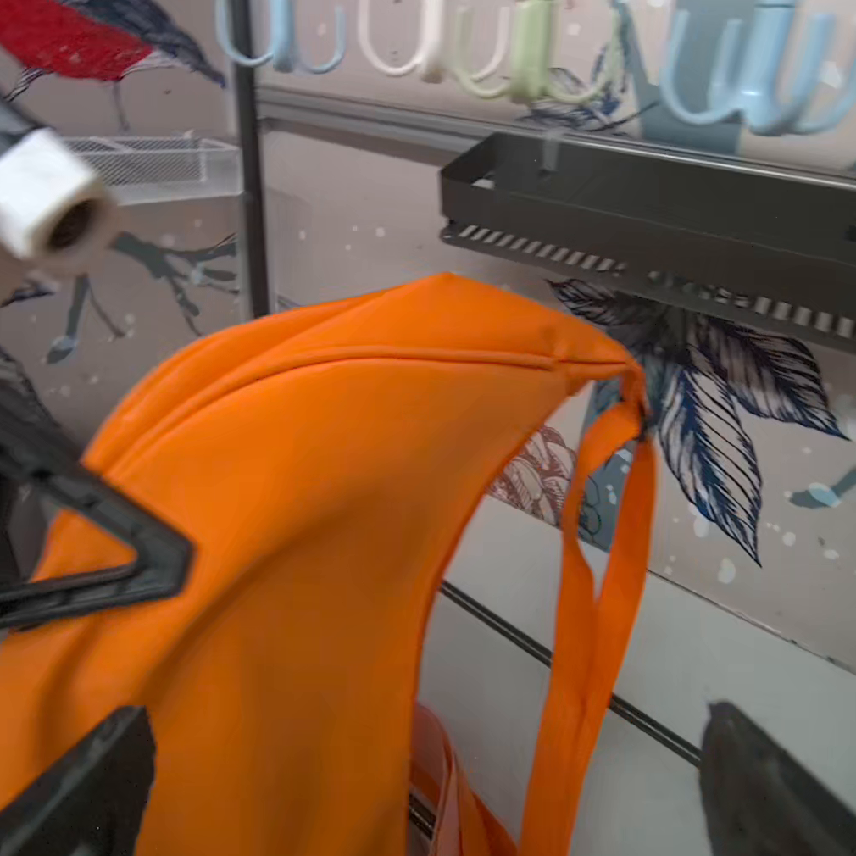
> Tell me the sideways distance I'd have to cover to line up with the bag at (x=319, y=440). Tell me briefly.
Measured left/right from the fingertips, the bag at (x=319, y=440) sits 1.3 in to the left.
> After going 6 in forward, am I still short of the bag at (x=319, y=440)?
no
